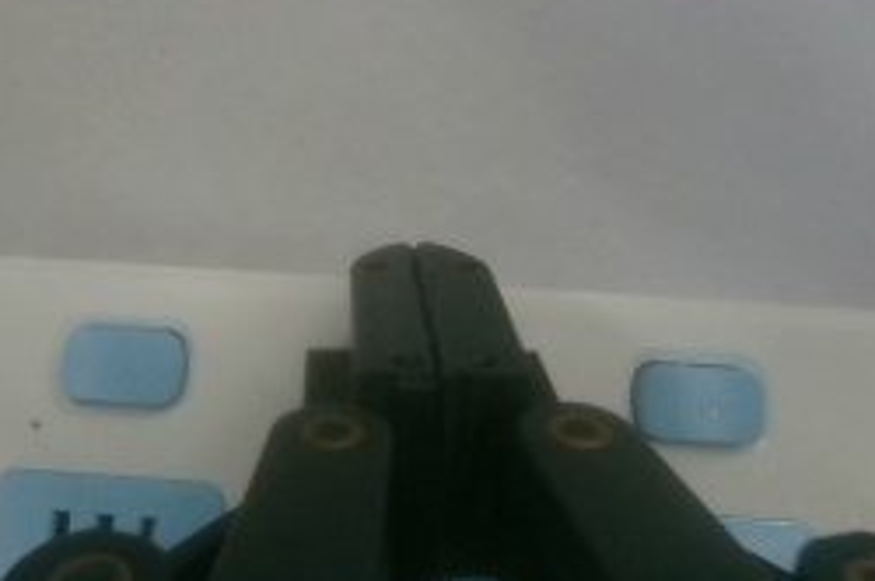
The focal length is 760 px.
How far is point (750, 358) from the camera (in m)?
0.112
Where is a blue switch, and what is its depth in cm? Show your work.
Position in the image: (694, 400)
Endpoints: (631, 397), (763, 407)
Apparent size = sqrt((763 - 631)**2 + (407 - 397)**2) = 132 px
Actual size ~ 1.9 cm
Distance from the camera = focal length * actual size / apparent size = 760 * 1.9 / 132 = 10.9 cm
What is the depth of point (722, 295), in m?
0.145
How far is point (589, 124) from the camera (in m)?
0.151
